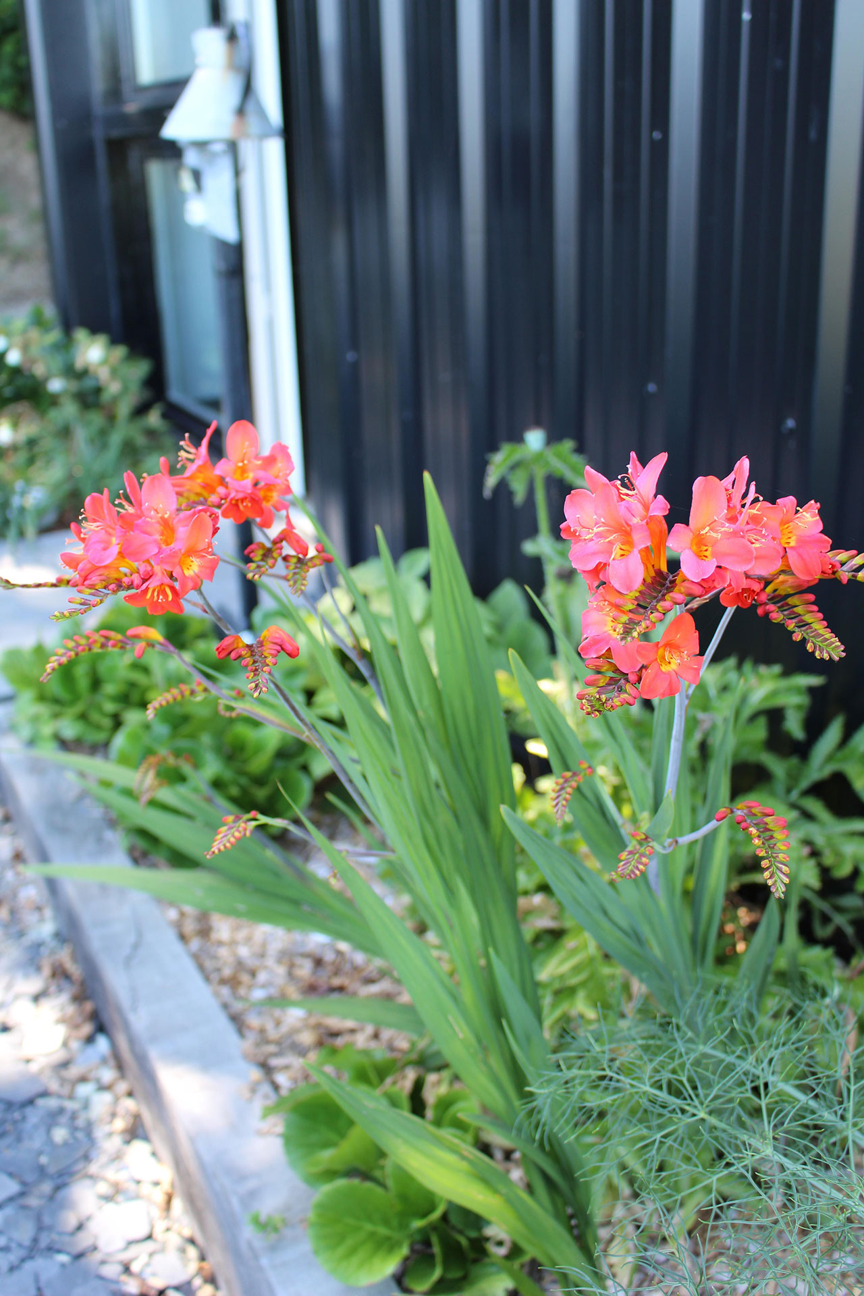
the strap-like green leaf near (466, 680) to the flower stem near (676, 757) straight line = 0.27 meters.
